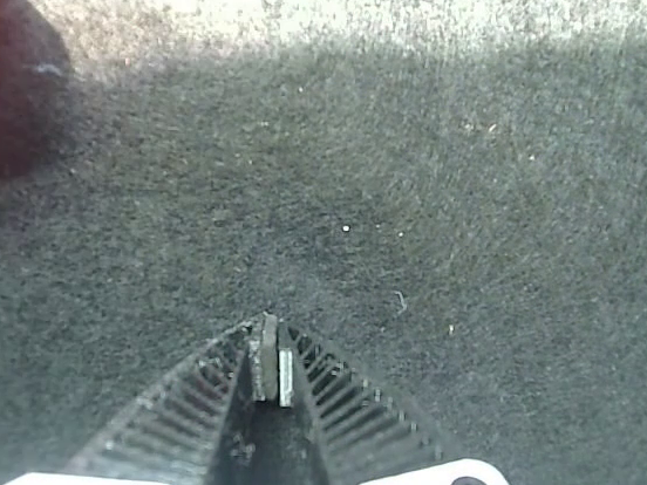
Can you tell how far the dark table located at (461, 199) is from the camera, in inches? The depth is 5 inches.
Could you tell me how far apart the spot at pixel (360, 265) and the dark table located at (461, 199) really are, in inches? Around 1 inch, point to point.
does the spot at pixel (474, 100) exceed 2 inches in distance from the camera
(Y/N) Y
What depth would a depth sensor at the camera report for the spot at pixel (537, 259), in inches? Depth: 5 inches.
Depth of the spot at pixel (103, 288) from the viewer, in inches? About 5 inches from the camera.
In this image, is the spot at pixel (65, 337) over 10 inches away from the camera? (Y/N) N
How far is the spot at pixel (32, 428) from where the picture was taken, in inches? 5 inches or so.
